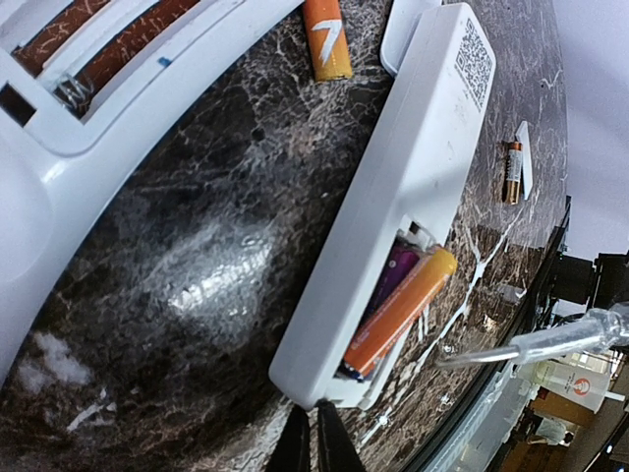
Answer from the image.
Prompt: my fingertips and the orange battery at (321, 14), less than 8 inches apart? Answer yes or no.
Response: yes

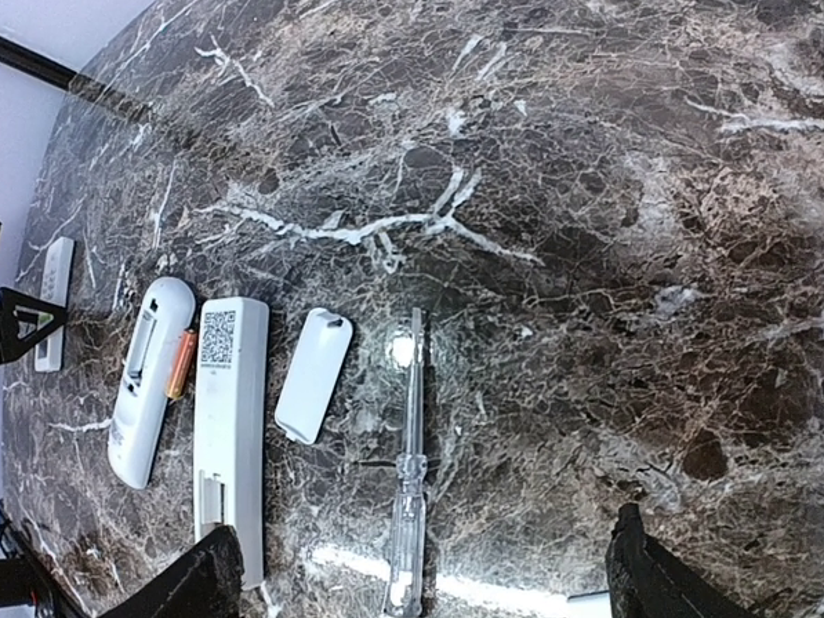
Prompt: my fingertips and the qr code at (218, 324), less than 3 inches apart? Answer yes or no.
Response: no

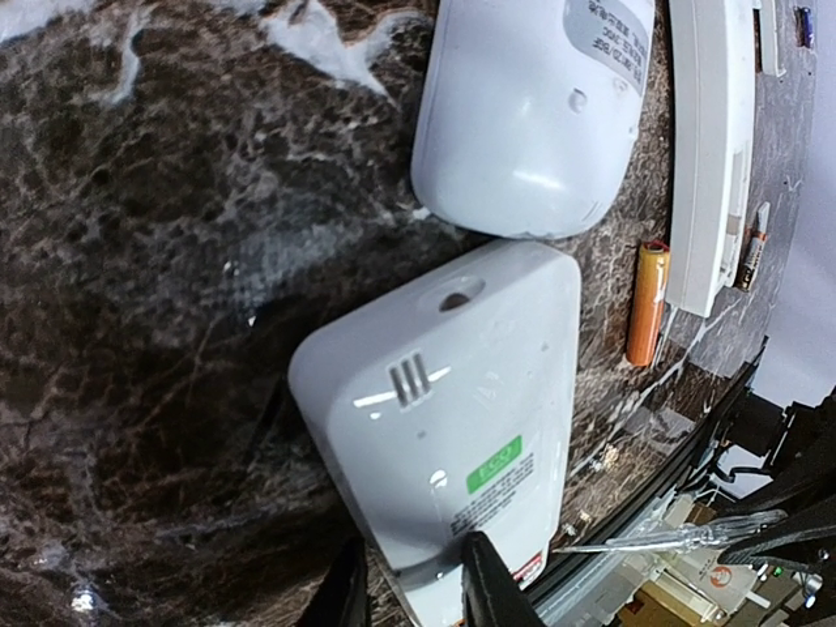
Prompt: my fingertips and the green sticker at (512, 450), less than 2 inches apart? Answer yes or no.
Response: yes

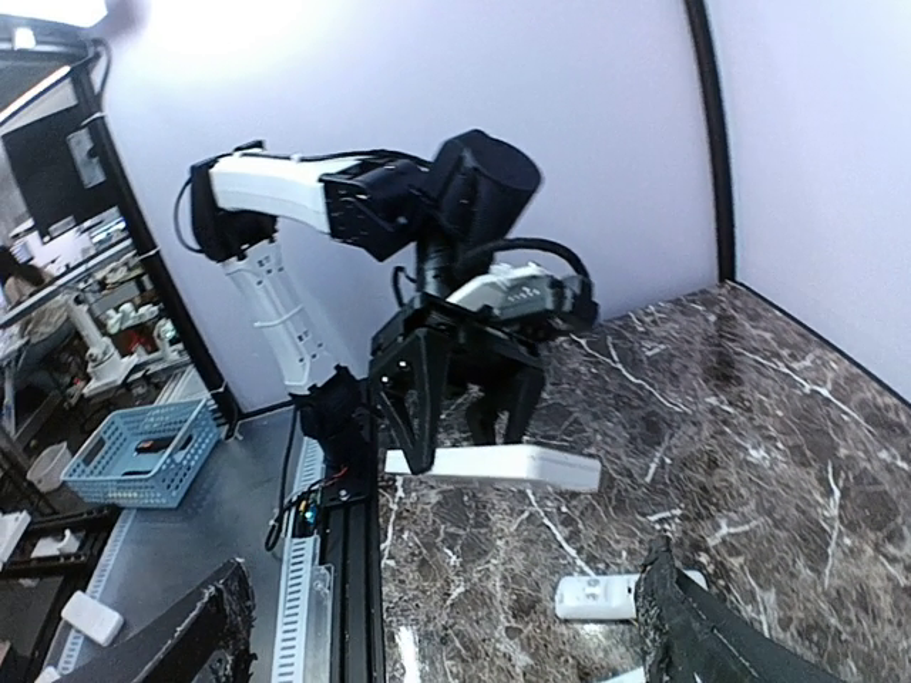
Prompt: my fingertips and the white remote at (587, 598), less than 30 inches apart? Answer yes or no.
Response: yes

